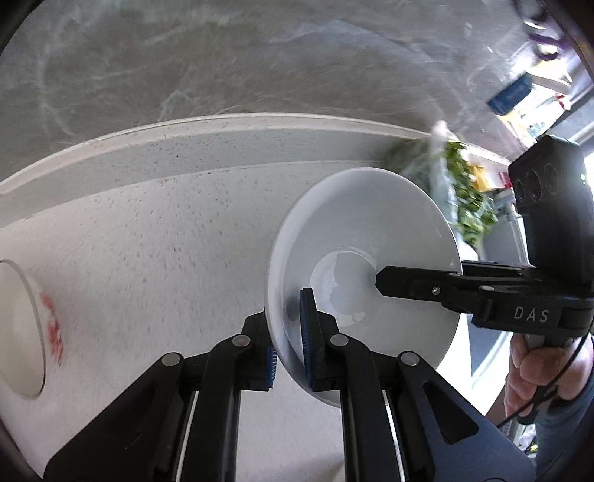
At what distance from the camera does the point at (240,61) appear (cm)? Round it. about 13 cm
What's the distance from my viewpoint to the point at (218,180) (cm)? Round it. about 22 cm
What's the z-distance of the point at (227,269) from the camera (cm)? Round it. about 20 cm
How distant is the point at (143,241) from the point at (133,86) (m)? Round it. about 0.14 m
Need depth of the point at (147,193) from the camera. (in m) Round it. about 0.19 m
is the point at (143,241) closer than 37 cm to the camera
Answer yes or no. yes
